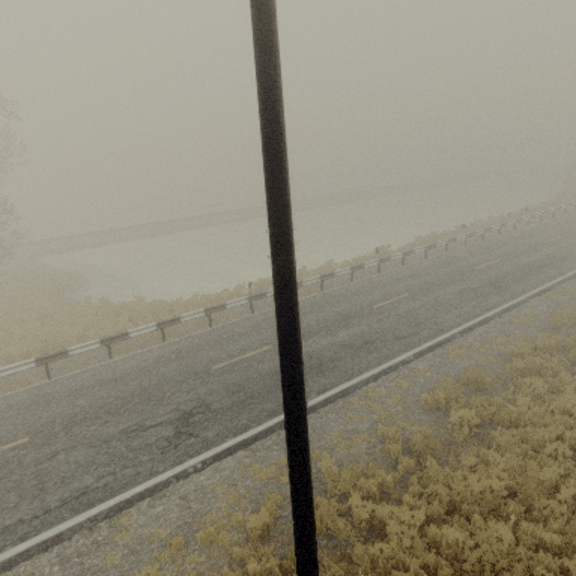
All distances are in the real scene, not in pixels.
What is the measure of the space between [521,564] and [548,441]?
3.83m

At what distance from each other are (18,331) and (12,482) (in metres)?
11.9

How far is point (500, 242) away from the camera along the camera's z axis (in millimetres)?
29099

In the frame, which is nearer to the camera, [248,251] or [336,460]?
[336,460]

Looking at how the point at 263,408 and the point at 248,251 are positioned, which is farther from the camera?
the point at 248,251

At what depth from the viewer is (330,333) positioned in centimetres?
1688

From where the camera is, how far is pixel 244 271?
102ft

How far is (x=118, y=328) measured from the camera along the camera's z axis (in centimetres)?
1931

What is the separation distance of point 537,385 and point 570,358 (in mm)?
2854

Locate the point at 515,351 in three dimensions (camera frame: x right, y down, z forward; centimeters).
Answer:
(674, 187, 1438)

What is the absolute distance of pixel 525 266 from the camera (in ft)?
76.2

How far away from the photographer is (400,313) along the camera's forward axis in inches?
718

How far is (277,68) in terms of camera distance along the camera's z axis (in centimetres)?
439

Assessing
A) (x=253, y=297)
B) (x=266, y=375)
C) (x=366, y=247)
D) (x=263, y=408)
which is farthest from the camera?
(x=366, y=247)

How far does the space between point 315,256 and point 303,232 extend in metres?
12.2

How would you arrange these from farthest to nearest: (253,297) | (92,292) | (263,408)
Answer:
(92,292) → (253,297) → (263,408)

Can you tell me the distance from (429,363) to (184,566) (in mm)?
9150

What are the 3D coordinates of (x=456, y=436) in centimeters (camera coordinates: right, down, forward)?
(376, 332, 1084)

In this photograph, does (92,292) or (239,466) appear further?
(92,292)

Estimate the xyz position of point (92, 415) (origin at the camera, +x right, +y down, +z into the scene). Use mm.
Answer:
(-5093, 3324, 12563)

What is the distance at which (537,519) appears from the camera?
8558 mm

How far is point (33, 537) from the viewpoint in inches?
342

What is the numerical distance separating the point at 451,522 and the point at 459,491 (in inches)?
22.6
